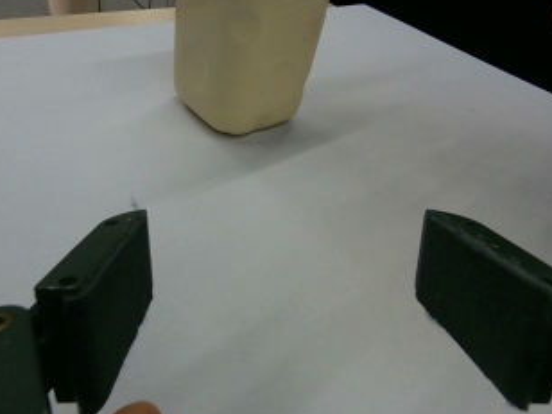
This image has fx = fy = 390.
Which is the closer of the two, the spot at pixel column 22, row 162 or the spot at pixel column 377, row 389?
The spot at pixel column 377, row 389.
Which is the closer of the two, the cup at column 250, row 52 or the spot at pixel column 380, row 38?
The cup at column 250, row 52.
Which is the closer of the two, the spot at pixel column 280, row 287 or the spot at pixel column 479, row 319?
The spot at pixel column 479, row 319.
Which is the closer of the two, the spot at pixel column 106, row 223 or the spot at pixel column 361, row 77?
The spot at pixel column 106, row 223.
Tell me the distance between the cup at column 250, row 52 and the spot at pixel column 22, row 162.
15.7 cm.
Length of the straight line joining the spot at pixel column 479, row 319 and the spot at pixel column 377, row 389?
11.2 cm.
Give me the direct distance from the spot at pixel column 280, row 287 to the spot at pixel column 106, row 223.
13.2 cm.
